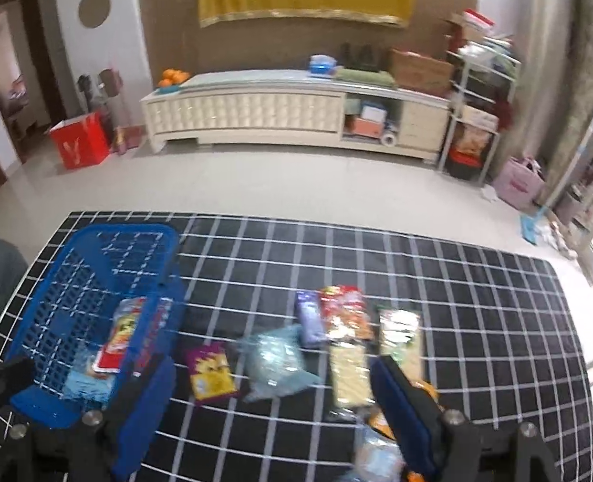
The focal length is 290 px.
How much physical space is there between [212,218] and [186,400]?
323 millimetres

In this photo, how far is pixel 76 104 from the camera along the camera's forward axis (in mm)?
2303

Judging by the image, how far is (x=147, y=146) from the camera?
1.71 m

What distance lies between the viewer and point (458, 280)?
0.43m

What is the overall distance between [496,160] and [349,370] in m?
1.69

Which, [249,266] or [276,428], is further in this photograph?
[249,266]

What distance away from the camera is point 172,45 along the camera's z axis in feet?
4.74

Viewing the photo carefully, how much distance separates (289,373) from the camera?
0.29m

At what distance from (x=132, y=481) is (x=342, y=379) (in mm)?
280

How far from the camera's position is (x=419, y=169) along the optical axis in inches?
60.24

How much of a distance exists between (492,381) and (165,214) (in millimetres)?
627

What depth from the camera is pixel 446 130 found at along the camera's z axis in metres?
1.40

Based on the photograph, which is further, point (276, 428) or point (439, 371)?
point (439, 371)

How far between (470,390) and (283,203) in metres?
1.06

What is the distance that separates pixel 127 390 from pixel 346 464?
0.918ft

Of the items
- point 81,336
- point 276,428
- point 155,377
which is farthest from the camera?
point 81,336

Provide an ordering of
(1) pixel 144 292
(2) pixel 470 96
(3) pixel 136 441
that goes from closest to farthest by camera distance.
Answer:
1. (3) pixel 136 441
2. (1) pixel 144 292
3. (2) pixel 470 96

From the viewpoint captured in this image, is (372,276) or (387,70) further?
(387,70)

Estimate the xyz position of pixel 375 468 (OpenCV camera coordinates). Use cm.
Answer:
(8.8, 22.8, 22.4)

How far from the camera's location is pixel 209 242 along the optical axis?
474mm

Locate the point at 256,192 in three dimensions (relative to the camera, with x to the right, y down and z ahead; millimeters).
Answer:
(-177, -224, 1310)

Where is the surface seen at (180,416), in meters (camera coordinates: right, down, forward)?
(-0.133, 0.201, 0.273)

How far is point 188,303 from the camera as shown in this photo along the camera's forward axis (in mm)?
387
